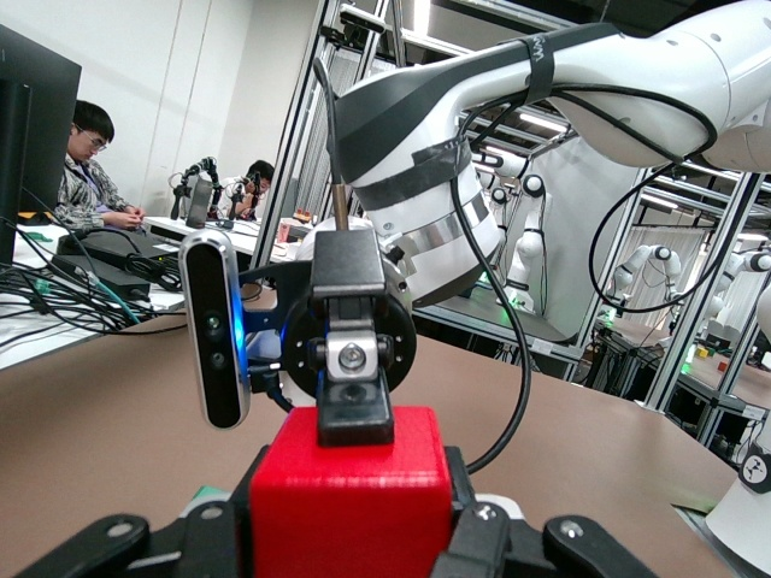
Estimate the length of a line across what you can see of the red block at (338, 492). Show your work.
Physical size ~ 4.5 cm
Edge pixels: (251, 492), (451, 492)
Size in the image = 451 - 251 = 200 px
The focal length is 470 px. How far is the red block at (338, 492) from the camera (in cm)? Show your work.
Depth = focal length * physical size / size in the image = 470 * 4.5 / 200 = 10.6 cm
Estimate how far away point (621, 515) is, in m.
0.654
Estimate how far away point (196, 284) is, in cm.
22.7
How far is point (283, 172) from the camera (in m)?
1.375
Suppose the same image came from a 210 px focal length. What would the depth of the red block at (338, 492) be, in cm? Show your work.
Depth = focal length * physical size / size in the image = 210 * 4.5 / 200 = 4.7 cm
